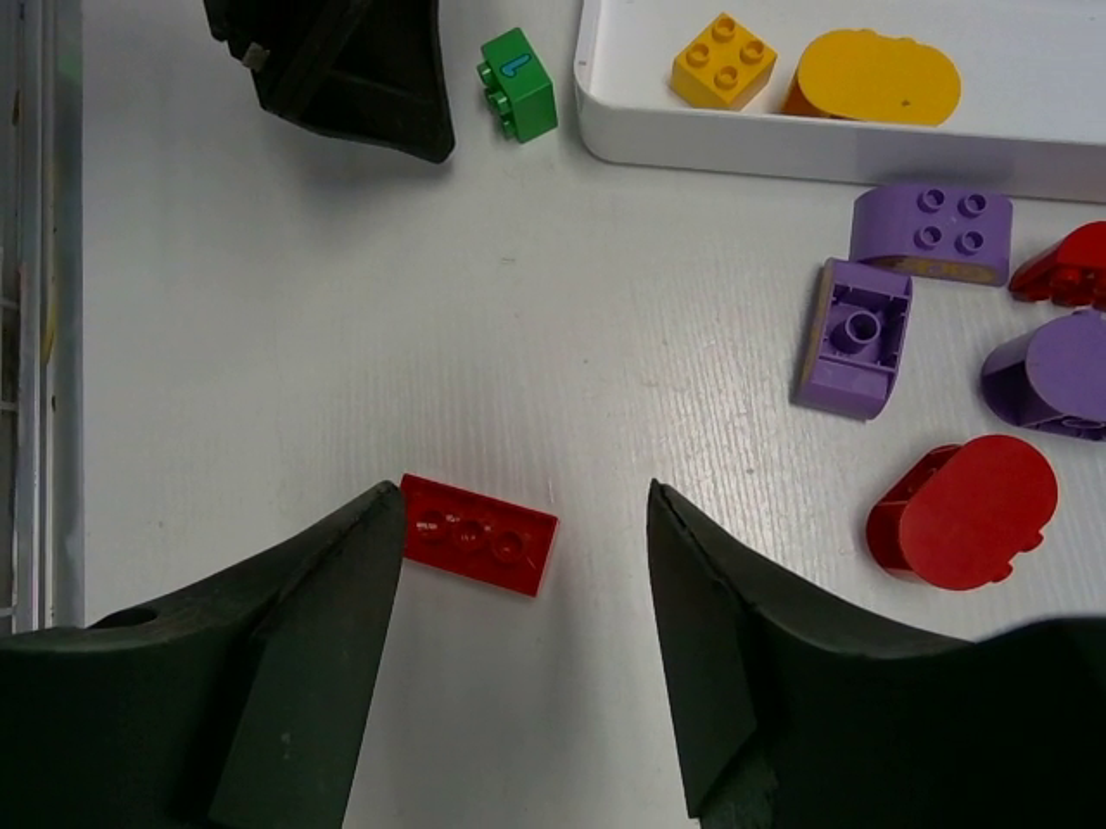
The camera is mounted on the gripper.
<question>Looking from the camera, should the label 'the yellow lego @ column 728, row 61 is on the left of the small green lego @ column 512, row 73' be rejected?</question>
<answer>yes</answer>
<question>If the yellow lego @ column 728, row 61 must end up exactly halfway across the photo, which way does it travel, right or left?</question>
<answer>left</answer>
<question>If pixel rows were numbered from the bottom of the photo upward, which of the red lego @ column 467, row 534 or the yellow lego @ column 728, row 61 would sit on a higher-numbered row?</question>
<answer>the yellow lego</answer>
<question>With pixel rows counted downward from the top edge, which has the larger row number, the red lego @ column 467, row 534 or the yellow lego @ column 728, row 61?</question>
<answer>the red lego</answer>
